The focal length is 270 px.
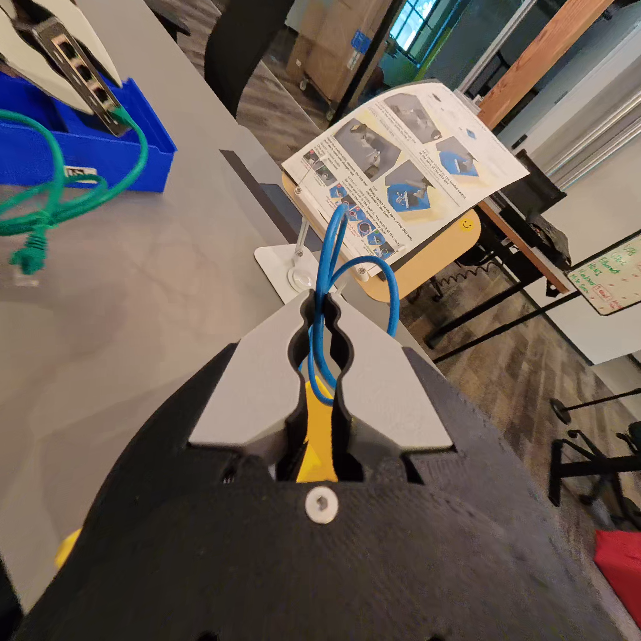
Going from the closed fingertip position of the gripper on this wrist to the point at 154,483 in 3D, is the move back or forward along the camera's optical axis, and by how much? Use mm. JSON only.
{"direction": "back", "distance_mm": 96}

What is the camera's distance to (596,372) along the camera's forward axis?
3806 millimetres

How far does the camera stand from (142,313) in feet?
1.352

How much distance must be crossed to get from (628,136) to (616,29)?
96.5 centimetres

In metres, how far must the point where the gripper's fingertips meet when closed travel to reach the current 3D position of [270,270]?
0.467

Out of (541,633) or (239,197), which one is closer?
(541,633)

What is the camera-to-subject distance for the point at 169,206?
1.796ft

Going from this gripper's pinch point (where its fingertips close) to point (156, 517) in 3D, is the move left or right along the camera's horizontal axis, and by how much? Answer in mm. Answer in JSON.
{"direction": "left", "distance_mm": 30}

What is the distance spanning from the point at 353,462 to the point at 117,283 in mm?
448

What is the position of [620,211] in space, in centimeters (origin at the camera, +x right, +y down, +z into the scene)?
(345.1, -125.6, 309.0)

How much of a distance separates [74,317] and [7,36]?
0.922 feet

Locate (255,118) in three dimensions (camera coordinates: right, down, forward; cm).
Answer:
(-60.1, -186.2, 247.7)

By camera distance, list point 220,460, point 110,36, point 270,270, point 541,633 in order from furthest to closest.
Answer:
1. point 110,36
2. point 270,270
3. point 220,460
4. point 541,633

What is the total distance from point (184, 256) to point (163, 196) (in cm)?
16.0

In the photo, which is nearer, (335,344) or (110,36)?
(335,344)

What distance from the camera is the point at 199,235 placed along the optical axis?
1.805 ft

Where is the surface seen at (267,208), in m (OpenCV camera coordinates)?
(-0.141, -0.297, 0.714)

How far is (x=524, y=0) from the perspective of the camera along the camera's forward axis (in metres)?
2.672

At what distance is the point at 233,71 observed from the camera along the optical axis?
1.096 m

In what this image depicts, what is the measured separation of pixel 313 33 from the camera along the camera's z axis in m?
3.283

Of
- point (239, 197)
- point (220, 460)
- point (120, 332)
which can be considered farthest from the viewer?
point (239, 197)

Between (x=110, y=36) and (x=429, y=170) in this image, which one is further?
(x=110, y=36)

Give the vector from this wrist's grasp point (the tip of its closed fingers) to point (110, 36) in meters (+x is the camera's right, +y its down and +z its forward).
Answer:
(-0.601, -0.796, 0.616)

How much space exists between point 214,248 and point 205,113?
0.557 meters

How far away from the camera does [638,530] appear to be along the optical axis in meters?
2.137

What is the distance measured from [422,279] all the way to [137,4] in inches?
56.40

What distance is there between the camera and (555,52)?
1.804 m
